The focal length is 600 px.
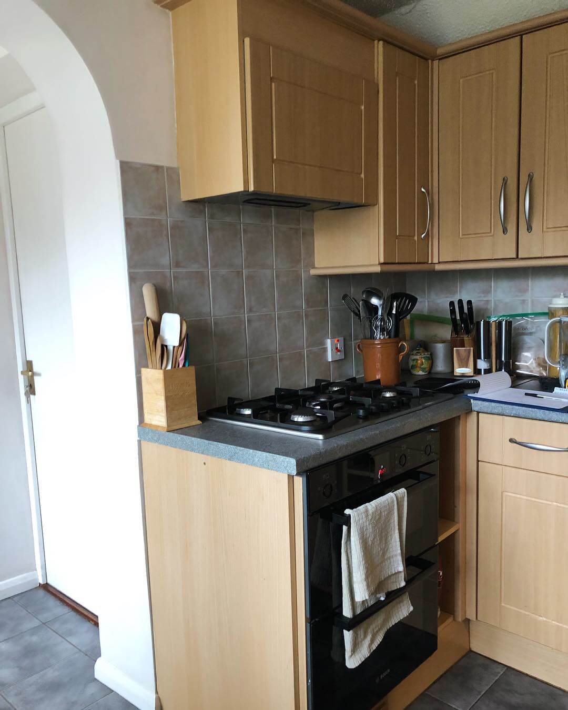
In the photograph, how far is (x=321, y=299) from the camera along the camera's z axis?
2.39 m

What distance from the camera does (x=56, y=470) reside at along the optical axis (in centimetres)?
258

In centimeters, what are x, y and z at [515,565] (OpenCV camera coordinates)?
(75, 69, 196)

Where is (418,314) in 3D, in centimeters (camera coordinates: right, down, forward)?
(61, -18, 272)

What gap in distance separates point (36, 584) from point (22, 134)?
1.95 meters

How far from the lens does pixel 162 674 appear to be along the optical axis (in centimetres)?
187

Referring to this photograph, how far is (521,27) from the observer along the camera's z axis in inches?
81.0

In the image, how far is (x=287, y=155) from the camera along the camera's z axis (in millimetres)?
1774

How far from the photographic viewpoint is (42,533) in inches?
107

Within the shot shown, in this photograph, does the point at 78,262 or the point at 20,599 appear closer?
the point at 78,262

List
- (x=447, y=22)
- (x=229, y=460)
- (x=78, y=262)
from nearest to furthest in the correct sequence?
(x=229, y=460) → (x=78, y=262) → (x=447, y=22)

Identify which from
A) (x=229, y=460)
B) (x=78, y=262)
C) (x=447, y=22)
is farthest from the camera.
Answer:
(x=447, y=22)

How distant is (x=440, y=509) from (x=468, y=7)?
1812mm

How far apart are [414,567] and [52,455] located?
1.61 metres

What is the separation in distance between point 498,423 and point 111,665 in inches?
60.3

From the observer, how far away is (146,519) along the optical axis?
5.98ft

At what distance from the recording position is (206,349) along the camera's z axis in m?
1.98

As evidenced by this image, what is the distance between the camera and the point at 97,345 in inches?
74.2

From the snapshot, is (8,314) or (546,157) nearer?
(546,157)

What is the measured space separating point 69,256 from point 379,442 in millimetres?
1138

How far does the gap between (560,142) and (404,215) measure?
56 centimetres

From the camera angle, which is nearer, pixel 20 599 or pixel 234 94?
pixel 234 94

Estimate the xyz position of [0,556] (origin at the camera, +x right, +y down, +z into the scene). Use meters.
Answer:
(-1.24, 0.88, 2.63)
